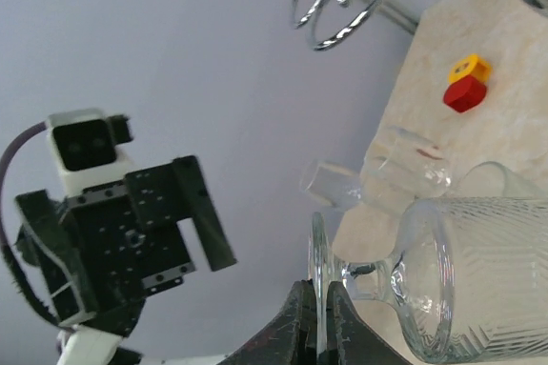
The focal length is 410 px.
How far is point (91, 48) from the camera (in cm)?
73.6
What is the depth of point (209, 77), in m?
0.820
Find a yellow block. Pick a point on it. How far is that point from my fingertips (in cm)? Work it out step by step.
Where the fingertips would meet: at (321, 286), depth ≈ 14.9 cm
Yellow block: at (474, 67), depth ≈ 61.4 cm
Forward = object depth − fingertip depth = 61.4 − 14.9 = 46.5 cm
Right of the fingertips ≈ 21.5 cm
Down from the fingertips ≈ -26.4 cm
Distance = √(forward² + right² + down²) = √(46.5² + 21.5² + (-26.4)²) = 57.6 cm
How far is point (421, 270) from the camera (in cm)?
15.3
